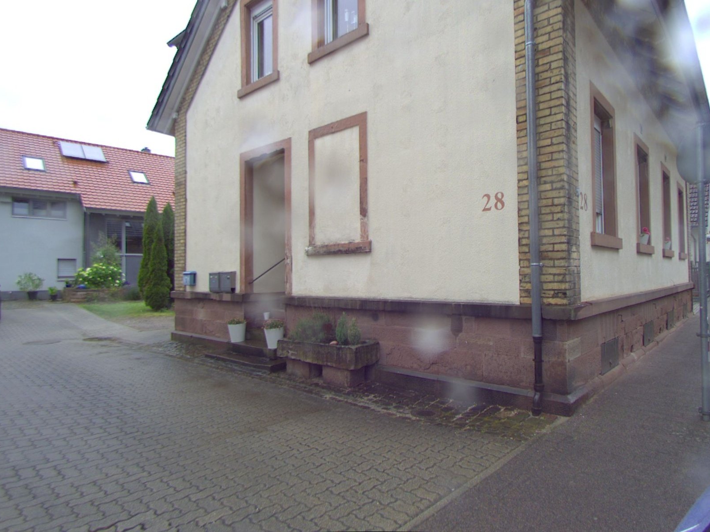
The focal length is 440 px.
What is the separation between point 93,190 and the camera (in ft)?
86.1

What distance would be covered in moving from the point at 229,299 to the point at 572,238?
22.2ft

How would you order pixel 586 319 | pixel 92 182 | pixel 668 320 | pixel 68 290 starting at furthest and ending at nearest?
pixel 92 182 → pixel 68 290 → pixel 668 320 → pixel 586 319

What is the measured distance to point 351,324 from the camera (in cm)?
639

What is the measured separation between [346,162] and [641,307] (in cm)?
543

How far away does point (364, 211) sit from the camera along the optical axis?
6579 millimetres

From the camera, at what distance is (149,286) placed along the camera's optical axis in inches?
686

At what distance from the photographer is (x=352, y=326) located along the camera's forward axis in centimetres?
640

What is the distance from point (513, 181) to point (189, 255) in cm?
794

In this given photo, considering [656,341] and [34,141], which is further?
[34,141]

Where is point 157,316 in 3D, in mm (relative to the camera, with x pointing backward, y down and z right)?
(-16120, 1745, -7015)

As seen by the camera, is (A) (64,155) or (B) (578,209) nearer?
(B) (578,209)

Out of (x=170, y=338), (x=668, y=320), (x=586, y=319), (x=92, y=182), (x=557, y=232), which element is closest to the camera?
(x=557, y=232)

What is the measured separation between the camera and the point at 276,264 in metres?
9.37

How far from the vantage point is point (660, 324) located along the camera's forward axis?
8396mm

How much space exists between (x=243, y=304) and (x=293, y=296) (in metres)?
1.67

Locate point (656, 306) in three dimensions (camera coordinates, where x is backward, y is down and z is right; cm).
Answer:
(-824, 75, 582)

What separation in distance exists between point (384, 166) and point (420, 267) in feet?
5.13

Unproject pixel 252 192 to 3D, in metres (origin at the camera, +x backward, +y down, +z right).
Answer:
(-8.99, -1.44, -2.05)

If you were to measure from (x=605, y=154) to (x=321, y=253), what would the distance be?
460cm

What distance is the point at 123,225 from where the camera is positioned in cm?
3329

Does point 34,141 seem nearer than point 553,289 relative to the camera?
No

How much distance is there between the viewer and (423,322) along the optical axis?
5.83 m
